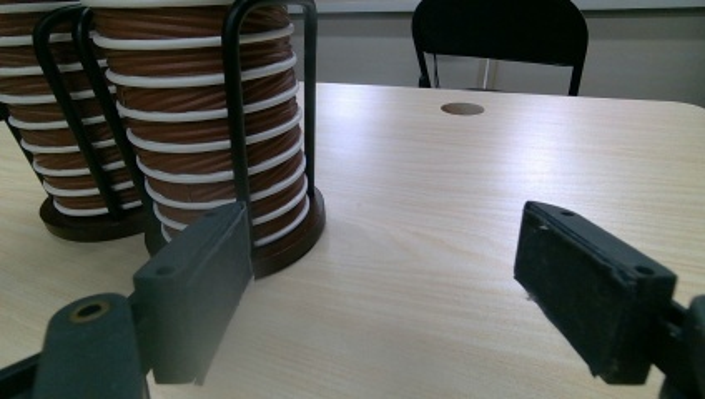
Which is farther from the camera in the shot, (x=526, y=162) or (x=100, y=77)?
(x=526, y=162)

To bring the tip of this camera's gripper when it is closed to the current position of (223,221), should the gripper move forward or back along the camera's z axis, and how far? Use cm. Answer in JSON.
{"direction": "back", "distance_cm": 2.4}

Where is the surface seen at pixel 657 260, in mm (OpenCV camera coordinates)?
(164, 33, 192)

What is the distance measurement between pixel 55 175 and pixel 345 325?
19.2cm

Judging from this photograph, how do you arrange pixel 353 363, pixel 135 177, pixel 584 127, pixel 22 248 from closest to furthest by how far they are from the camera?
1. pixel 353 363
2. pixel 135 177
3. pixel 22 248
4. pixel 584 127

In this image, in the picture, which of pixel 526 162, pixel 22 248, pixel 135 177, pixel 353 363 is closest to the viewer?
pixel 353 363

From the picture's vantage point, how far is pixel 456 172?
0.947 ft

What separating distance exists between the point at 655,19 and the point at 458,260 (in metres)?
1.519

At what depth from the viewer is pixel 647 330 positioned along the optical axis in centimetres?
6.7

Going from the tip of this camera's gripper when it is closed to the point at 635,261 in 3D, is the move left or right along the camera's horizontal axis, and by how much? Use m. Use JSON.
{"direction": "right", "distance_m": 0.046}

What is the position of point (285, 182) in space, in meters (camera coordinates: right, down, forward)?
(-0.035, -0.009, 0.187)

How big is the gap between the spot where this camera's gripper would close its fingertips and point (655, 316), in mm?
68

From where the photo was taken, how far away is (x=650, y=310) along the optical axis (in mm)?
65

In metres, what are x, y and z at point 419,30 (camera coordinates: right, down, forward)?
(0.194, -0.481, 1.030)

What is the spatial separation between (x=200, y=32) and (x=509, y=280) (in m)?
0.180

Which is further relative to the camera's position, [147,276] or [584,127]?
[584,127]

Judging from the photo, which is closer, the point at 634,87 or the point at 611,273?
the point at 611,273

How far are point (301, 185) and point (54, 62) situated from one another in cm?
13.5

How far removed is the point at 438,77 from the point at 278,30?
148.0 cm

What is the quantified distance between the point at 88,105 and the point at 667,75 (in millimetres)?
1684

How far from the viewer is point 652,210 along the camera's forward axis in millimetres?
232

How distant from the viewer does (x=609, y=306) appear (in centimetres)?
6.9

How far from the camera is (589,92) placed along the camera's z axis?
4.475ft

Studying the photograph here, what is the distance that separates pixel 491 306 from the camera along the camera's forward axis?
0.558 ft

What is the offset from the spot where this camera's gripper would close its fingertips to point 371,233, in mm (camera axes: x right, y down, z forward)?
(3, 15, 110)

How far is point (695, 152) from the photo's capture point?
30.4 cm

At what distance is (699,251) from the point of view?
0.643 ft
